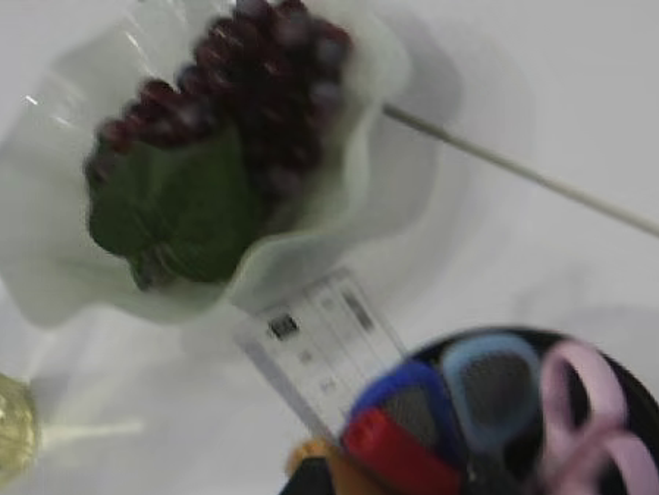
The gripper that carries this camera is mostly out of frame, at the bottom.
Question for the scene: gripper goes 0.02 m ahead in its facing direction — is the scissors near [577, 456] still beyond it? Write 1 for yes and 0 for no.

1

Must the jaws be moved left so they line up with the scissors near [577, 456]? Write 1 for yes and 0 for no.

0

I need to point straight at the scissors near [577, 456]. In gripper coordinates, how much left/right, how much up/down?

0.043 m to the right, then 0.022 m down

